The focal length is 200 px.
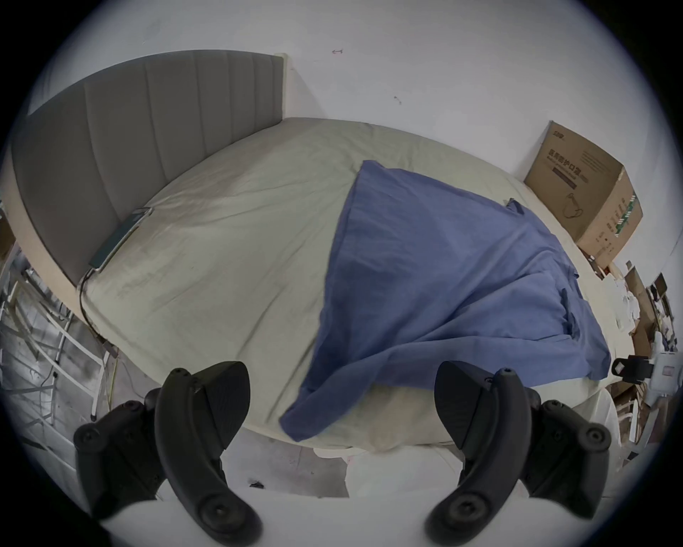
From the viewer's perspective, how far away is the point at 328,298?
203 mm

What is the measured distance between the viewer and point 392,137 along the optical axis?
676 millimetres

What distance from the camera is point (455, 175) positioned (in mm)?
504

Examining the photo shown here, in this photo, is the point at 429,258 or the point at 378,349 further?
the point at 429,258

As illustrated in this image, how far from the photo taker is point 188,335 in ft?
0.509

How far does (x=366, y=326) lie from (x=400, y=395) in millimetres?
70

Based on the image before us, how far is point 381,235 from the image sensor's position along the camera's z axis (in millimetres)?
272

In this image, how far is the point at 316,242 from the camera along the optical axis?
25.2cm

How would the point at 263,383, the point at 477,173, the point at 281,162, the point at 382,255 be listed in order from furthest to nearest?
the point at 477,173
the point at 281,162
the point at 382,255
the point at 263,383

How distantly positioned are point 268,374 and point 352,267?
14.2cm

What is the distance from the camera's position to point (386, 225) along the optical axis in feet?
0.943

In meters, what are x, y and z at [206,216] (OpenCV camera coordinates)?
(-0.213, -0.091, 0.265)

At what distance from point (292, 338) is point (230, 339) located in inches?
2.33

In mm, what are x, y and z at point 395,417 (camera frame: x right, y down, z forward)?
(44, 117, 135)

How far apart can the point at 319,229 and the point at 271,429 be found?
234mm

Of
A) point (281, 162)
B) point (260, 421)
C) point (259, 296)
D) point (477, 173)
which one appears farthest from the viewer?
point (477, 173)

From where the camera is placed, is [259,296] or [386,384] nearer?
[386,384]

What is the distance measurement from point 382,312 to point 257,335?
0.121m

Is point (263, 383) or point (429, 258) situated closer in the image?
point (263, 383)

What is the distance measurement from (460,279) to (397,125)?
984 millimetres

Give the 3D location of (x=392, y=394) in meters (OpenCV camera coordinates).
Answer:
(0.042, 0.098, 0.144)

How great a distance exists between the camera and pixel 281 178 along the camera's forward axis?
0.351 metres

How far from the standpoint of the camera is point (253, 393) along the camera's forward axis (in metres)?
0.137
